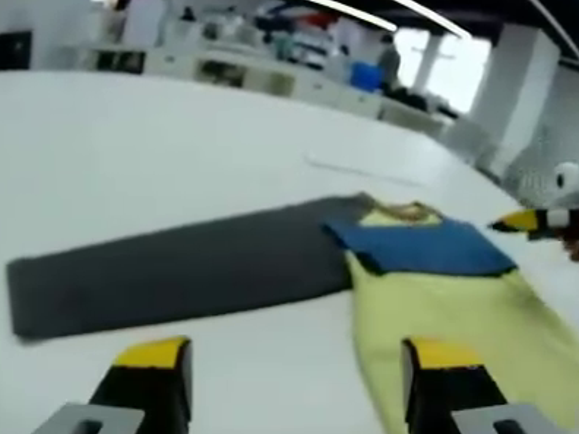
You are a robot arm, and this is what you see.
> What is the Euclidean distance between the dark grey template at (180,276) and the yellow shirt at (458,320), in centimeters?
27.7 centimeters
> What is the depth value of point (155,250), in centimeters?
26.6 centimeters
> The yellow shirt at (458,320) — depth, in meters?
0.279 meters
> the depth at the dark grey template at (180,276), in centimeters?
24.8 centimeters
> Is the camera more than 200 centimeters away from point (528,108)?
yes
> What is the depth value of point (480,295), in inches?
12.9 inches
